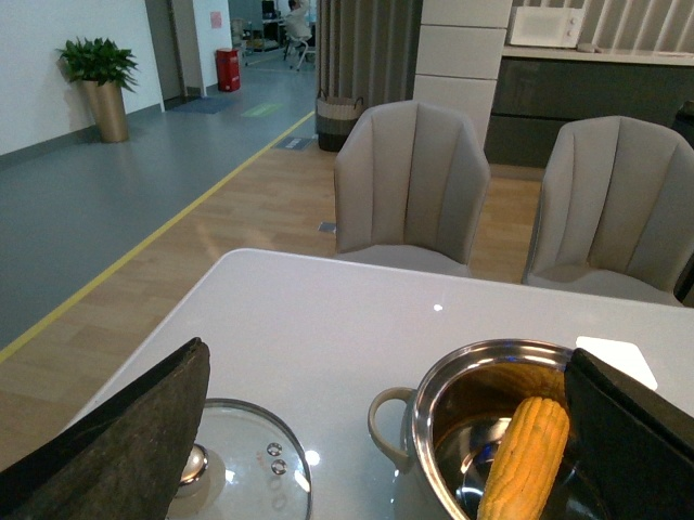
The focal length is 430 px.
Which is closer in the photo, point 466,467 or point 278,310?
point 466,467

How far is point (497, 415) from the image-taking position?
443 millimetres

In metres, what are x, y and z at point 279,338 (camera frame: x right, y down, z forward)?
(-0.101, 0.110, 0.661)

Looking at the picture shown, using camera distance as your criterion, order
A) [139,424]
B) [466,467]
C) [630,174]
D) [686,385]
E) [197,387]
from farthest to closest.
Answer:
[630,174]
[686,385]
[466,467]
[197,387]
[139,424]

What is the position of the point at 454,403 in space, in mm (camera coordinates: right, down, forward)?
(106, 133, 418)

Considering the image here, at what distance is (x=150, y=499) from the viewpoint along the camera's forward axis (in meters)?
0.077

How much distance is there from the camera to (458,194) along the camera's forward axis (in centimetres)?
135.1

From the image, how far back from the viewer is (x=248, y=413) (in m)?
0.530

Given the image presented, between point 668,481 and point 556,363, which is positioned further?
point 556,363

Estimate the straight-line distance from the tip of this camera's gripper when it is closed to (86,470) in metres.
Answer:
0.062

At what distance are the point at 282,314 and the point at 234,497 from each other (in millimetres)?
314

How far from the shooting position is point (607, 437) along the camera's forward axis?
0.278 feet

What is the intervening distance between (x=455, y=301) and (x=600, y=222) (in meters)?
0.882

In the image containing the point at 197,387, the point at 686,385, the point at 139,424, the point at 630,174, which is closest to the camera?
the point at 139,424

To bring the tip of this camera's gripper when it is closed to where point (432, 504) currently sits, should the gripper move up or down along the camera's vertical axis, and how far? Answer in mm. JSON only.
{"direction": "down", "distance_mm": 153}

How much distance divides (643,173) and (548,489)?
123.8 centimetres

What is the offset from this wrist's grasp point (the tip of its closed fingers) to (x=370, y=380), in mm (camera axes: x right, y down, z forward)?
(25, 134, 487)

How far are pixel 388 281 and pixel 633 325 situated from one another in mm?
411

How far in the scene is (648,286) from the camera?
1340mm

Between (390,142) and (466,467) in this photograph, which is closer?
(466,467)

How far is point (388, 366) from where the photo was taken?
613mm

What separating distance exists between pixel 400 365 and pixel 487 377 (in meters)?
0.200

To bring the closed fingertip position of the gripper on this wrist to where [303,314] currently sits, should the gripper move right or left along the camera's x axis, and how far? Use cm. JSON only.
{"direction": "left", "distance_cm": 7.9}

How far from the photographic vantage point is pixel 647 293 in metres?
1.316

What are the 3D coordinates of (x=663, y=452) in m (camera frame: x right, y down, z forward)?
(0.054, 0.032, 0.073)

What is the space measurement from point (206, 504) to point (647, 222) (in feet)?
4.633

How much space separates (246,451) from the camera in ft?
1.599
